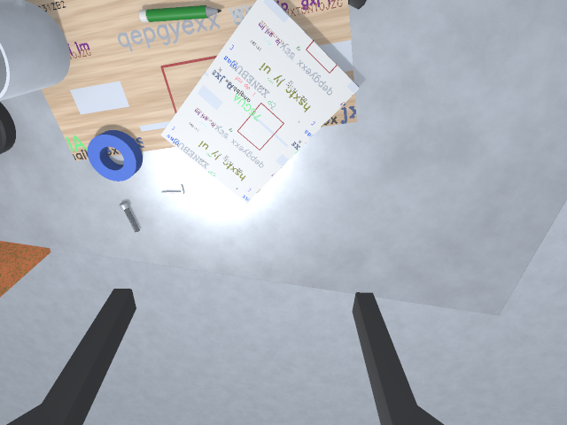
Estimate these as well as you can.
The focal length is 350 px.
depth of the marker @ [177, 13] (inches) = 14.4
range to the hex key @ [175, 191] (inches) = 19.0
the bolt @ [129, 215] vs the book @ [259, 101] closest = book
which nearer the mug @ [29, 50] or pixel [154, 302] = mug @ [29, 50]
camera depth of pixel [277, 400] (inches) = 74.3
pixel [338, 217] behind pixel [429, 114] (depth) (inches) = 3.1
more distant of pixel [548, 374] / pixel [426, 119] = pixel [548, 374]
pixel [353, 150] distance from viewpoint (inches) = 17.1
